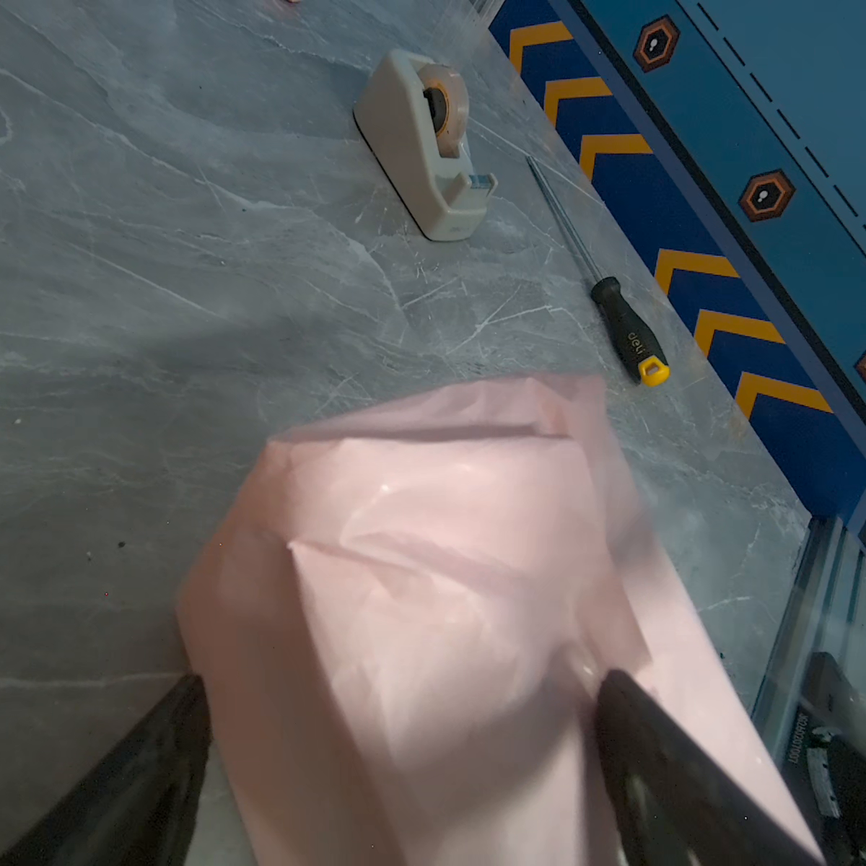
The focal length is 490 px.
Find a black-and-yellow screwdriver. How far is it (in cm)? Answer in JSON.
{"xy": [640, 353], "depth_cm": 40.5}
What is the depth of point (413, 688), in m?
0.077
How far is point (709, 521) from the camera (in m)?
0.394
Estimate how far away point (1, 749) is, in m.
0.141
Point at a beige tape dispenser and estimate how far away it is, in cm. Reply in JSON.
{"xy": [414, 103], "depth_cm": 32.4}
